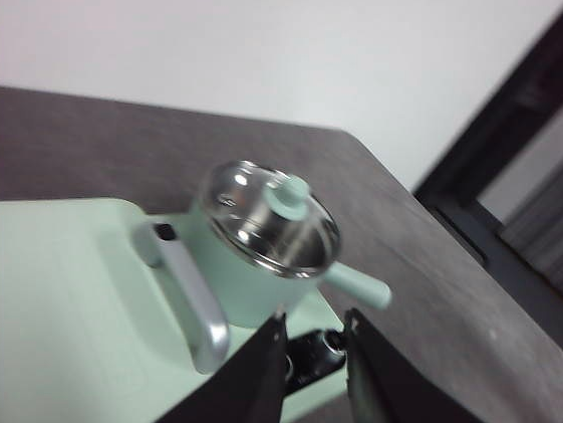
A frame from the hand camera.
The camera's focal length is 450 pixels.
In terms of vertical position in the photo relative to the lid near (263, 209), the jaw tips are further down.
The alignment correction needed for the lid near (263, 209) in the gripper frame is 2.1 in to the left and 3.1 in down.
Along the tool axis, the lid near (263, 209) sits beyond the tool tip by 12.3 in.
